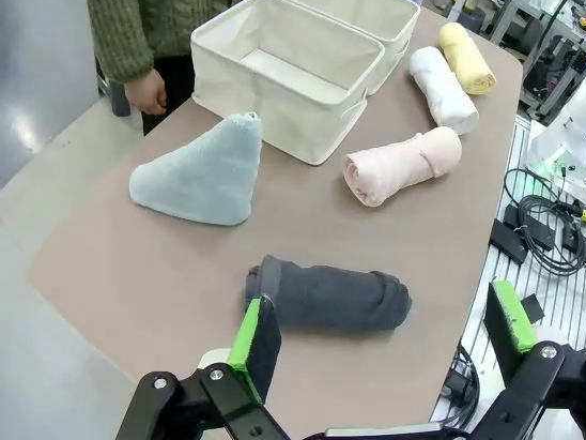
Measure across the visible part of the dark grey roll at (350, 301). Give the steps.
Physical size: about 20.6 cm
Endpoints: (246, 286), (409, 311)
Size in pixels = sqrt((409 - 246)^2 + (311 - 286)^2) = 165 px
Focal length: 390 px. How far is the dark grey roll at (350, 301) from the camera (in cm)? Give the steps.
Depth = focal length * physical size / size in pixels = 390 * 20.6 / 165 = 48.7 cm
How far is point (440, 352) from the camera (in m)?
0.513
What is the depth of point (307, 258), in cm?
55.1
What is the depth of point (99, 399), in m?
1.004
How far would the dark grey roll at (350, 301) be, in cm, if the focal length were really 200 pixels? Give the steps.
Depth = focal length * physical size / size in pixels = 200 * 20.6 / 165 = 25.0 cm
